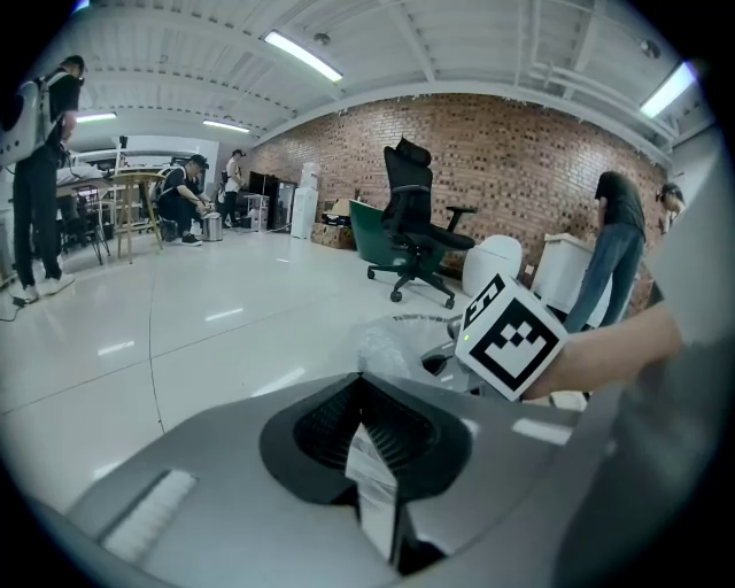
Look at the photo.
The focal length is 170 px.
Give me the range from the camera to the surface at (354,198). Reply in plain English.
The surface at (354,198) sits 2395 mm from the camera.

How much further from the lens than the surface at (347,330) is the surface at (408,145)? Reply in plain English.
Behind the surface at (347,330), at a greater camera distance, sits the surface at (408,145), by 425 mm.

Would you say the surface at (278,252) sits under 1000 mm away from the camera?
No.

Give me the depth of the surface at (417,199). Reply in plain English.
The surface at (417,199) lies at roughly 1182 mm from the camera.

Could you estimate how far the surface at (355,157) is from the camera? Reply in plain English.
Looking through the camera, the surface at (355,157) is about 2282 mm away.

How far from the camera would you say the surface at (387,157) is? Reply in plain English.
The surface at (387,157) is at a depth of 1033 mm.

